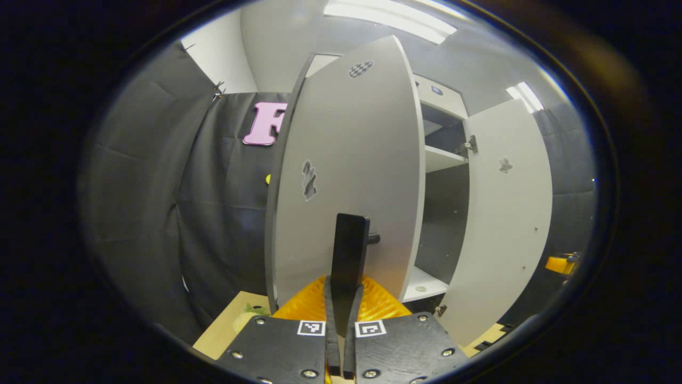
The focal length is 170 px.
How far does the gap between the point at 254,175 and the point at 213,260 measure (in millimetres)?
516

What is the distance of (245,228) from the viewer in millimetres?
648

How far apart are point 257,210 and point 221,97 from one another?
2.930 feet

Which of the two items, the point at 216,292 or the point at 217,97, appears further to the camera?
the point at 217,97

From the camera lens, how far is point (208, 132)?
2.199 feet

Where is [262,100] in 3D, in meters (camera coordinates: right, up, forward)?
(-0.460, 0.633, 0.789)

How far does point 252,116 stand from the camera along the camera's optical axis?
749 millimetres

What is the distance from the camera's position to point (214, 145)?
0.673 meters

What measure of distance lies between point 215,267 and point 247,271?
18.0 cm

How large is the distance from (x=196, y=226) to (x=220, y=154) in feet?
1.374

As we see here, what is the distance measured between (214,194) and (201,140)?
0.383m

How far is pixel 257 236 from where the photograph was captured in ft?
2.144

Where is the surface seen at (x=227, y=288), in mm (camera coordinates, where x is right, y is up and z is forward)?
(-563, -538, 581)

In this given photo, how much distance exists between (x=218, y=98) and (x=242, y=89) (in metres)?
0.194

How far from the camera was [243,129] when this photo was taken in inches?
28.69

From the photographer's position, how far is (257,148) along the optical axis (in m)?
0.714

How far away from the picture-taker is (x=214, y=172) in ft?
2.134

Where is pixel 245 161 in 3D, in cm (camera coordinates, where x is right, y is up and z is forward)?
(-44.0, 17.2, 69.3)

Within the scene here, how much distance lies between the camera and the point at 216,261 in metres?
0.587
